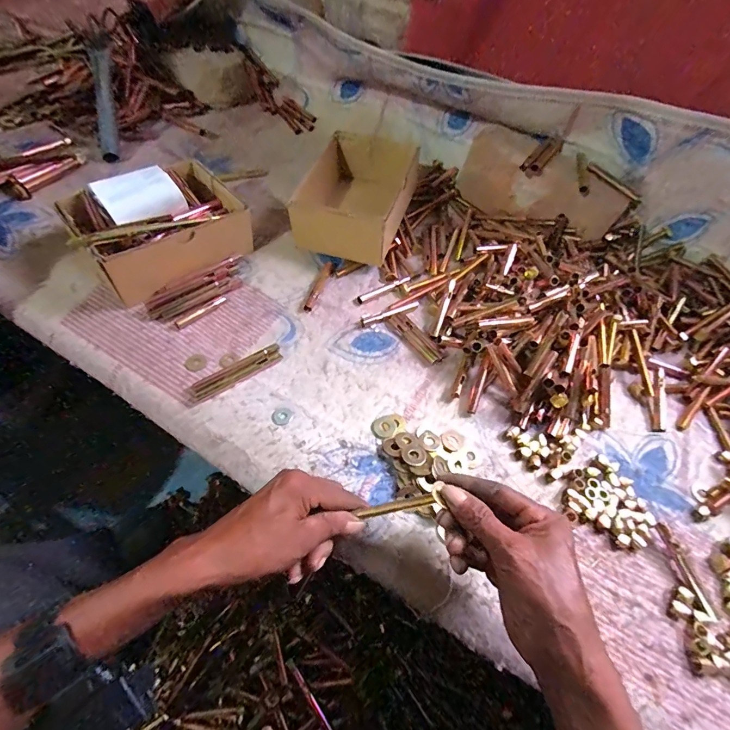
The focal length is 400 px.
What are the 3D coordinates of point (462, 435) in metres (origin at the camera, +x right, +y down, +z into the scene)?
(0.108, 0.078, 0.439)

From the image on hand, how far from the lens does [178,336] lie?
1.514 feet

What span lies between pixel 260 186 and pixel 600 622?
0.71 metres

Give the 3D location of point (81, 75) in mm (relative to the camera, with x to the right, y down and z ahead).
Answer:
(-485, -496, 679)

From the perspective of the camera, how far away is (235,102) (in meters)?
0.75

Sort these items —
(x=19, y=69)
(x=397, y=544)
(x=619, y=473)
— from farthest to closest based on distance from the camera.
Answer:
(x=19, y=69) → (x=619, y=473) → (x=397, y=544)

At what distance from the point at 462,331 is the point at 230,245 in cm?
32.2

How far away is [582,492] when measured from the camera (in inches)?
16.05

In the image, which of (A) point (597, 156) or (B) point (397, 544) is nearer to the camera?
(B) point (397, 544)

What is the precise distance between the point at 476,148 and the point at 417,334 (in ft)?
1.14

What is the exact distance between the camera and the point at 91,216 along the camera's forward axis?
0.46 m

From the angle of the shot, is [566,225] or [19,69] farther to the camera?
[19,69]

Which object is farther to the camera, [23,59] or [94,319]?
[23,59]

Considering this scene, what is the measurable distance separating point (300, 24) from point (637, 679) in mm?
965

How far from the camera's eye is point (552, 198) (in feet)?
1.98

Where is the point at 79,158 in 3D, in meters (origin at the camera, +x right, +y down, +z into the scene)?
(-0.420, -0.303, 0.581)

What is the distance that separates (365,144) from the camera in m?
0.60

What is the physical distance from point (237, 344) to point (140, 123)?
1.511 ft

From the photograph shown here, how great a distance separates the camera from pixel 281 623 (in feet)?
1.74

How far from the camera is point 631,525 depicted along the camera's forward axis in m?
0.40

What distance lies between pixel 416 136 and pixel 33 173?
1.949ft

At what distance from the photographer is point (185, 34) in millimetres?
700

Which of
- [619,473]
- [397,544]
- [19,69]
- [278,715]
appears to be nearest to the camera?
[397,544]
